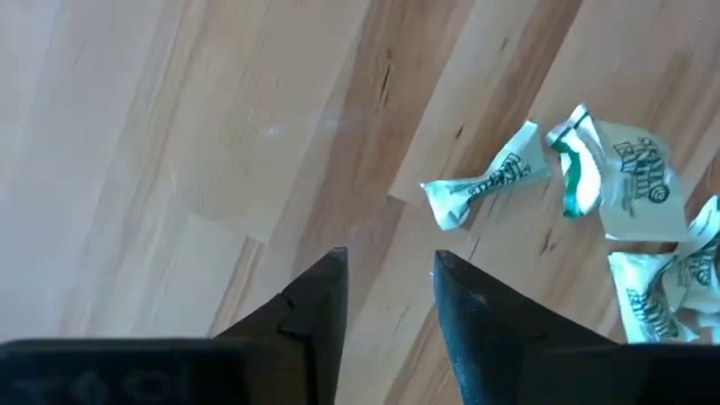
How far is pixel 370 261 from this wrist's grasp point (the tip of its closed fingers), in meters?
0.071

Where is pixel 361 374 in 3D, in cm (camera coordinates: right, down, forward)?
(0.0, 8.7, 18.9)

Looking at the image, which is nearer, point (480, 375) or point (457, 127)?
point (480, 375)

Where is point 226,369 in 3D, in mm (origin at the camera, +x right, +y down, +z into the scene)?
(-13, 16, 36)

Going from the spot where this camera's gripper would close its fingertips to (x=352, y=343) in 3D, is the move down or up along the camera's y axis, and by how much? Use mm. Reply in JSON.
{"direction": "down", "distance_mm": 52}

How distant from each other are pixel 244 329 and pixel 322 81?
0.133 metres

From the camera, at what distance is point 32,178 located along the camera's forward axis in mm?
181

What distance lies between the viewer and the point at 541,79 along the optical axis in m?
0.166

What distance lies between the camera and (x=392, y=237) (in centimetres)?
17.8

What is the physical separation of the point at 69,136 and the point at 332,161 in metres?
0.130

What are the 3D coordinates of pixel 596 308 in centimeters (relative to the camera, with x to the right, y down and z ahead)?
(11.7, 5.1, 18.0)

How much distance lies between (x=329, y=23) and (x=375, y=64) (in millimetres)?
28

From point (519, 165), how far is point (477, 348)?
10.4 cm

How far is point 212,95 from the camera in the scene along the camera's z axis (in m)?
0.172

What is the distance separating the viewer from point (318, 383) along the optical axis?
0.069m

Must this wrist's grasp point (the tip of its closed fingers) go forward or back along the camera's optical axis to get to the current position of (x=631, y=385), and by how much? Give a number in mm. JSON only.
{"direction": "back", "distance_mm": 70}

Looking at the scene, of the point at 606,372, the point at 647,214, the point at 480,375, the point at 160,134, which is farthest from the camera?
the point at 160,134

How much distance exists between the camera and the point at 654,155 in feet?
0.494

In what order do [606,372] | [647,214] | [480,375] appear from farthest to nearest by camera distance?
[647,214], [480,375], [606,372]

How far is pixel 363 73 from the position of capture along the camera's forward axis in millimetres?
168

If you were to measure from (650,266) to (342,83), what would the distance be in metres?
0.164

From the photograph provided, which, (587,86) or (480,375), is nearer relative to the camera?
(480,375)

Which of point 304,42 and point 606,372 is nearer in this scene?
point 606,372

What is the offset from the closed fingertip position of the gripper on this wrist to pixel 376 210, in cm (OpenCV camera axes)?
(-0.3, -1.7, 6.7)

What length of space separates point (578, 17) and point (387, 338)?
0.575 ft

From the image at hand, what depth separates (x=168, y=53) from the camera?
0.556 feet

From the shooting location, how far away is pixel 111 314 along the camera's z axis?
190 millimetres
